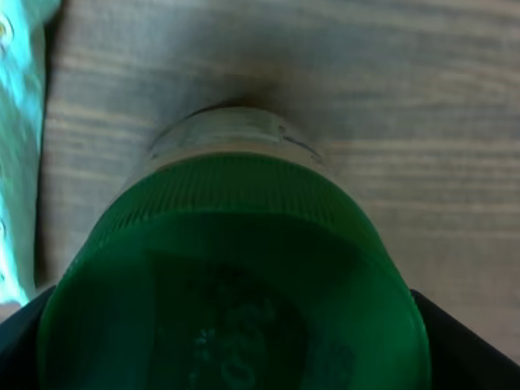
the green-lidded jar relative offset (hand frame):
0 inches to the left; 1 inch up; 1 inch back.
